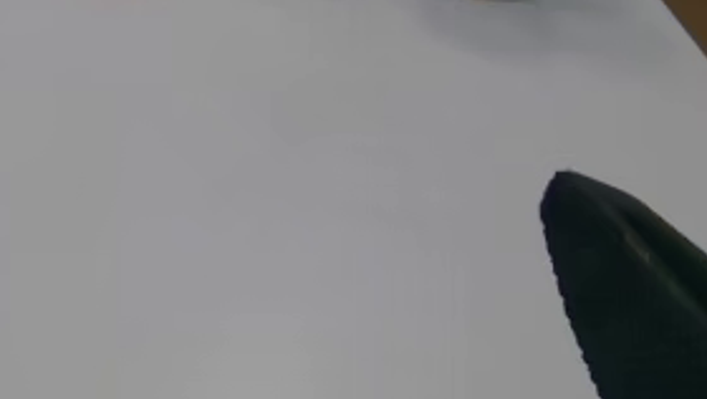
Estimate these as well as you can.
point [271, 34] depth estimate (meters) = 0.443
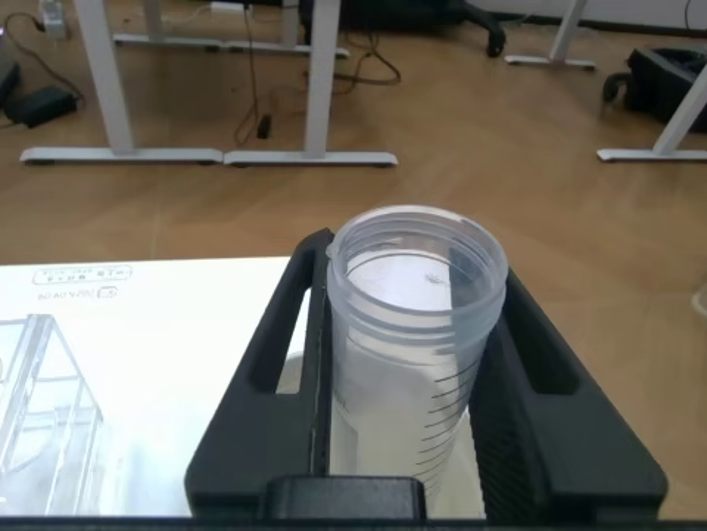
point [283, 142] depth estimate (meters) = 1.723
